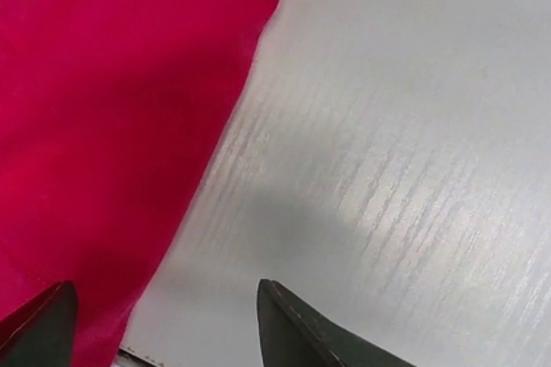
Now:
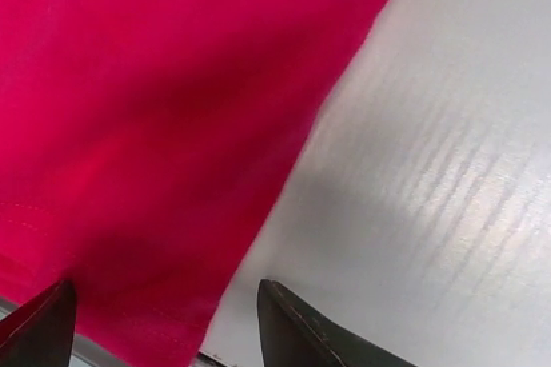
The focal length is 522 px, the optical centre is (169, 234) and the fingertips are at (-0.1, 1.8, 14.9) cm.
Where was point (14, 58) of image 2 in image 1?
out of view
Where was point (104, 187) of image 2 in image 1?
[23, 196]
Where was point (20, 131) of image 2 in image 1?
out of view
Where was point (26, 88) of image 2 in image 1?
out of view
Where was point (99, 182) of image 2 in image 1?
[18, 191]
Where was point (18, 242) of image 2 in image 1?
out of view
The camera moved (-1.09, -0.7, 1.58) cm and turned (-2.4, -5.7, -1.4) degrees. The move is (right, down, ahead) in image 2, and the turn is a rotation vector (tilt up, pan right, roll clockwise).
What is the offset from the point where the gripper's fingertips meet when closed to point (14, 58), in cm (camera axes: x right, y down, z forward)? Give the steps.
Same point in image 1: out of view, so can't triangulate
Estimated depth ≈ 14.8 cm
Right of the camera = (x − centre x) × depth ÷ focal length = (14 − 169) × 14.8 ÷ 522 = -4.4 cm
Down from the camera = (y − centre y) × depth ÷ focal length = (58 − 234) × 14.8 ÷ 522 = -5.0 cm
Offset = (right, down, depth) − fingertips = (-4.4, -5.0, 14.8) − (-0.1, 1.8, 14.9) = (-4.3, -6.8, -0.1) cm
Between the fingers? no
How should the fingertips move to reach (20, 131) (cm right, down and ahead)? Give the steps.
Same point in image 1: out of view, so can't triangulate
Estimated depth ≈ 14.5 cm
Right of the camera = (x − centre x) × depth ÷ focal length = (20 − 169) × 14.5 ÷ 522 = -4.1 cm
Down from the camera = (y − centre y) × depth ÷ focal length = (131 − 234) × 14.5 ÷ 522 = -2.9 cm
Offset = (right, down, depth) − fingertips = (-4.1, -2.9, 14.5) − (-0.1, 1.8, 14.9) = (-4.0, -4.7, -0.4) cm
Between the fingers? no
